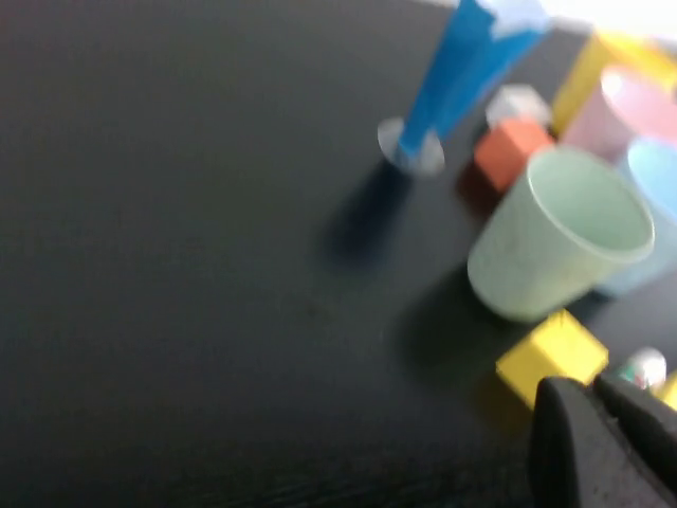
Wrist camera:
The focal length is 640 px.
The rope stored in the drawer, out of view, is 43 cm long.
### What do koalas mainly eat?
Eucalyptus leaves

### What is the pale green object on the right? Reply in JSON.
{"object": "cup"}

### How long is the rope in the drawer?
43 cm

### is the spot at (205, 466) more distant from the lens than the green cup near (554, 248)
No

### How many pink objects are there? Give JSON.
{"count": 1}

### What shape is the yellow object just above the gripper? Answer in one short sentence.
It is shaped like a cube.

